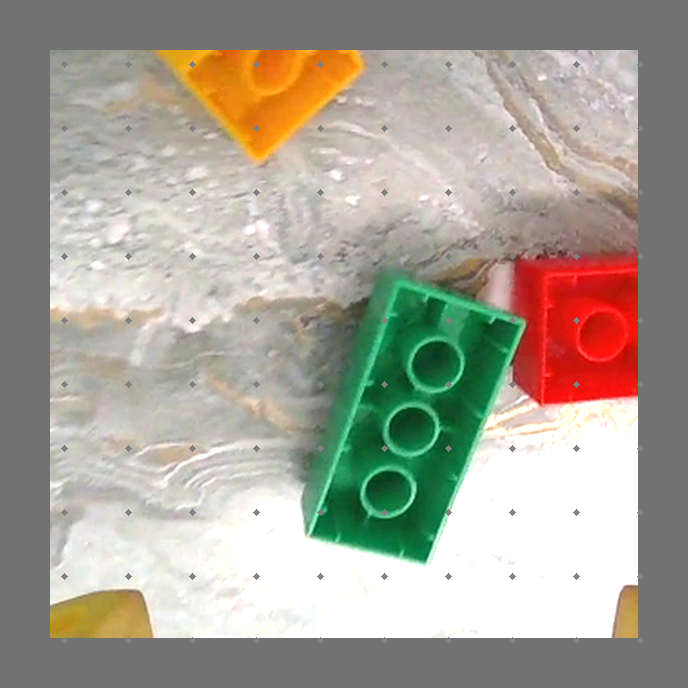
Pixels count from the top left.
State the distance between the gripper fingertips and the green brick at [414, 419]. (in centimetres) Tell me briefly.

The green brick at [414, 419] lies roughly 7.9 cm from the fingertips.

